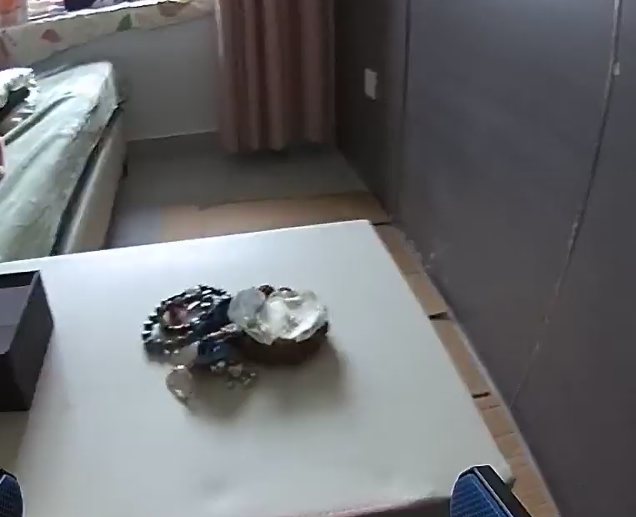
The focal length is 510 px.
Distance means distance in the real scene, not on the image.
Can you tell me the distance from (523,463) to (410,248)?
0.720 meters

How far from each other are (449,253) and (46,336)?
954 millimetres

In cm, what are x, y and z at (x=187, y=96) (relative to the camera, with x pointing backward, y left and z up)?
(-189.9, 48.9, 64.5)

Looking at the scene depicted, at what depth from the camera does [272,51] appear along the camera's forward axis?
1.729 meters

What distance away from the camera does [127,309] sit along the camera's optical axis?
45.5cm

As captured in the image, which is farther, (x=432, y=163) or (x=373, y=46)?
(x=373, y=46)

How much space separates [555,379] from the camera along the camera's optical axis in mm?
783

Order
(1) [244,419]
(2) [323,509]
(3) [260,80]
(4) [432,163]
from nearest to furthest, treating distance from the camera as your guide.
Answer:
1. (2) [323,509]
2. (1) [244,419]
3. (4) [432,163]
4. (3) [260,80]

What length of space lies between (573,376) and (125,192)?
1539mm

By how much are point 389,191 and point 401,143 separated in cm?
18.6

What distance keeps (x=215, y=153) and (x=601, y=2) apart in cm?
166.8

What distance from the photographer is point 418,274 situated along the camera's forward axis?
1.314 m

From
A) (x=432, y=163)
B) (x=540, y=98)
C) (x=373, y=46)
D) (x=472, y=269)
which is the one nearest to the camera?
(x=540, y=98)

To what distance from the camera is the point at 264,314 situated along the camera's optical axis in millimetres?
411

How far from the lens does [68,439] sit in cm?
32.0

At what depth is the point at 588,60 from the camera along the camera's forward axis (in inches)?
24.81

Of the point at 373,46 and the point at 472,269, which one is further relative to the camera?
the point at 373,46

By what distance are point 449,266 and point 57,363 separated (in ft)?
3.150

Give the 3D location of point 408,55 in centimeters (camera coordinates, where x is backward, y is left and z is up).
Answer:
(-126.3, -24.8, 53.2)

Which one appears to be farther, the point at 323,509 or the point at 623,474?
the point at 623,474

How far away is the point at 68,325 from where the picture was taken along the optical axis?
16.96 inches

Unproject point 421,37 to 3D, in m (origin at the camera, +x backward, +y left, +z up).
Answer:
(-1.176, -0.269, 0.548)

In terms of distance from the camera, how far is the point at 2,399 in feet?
1.078
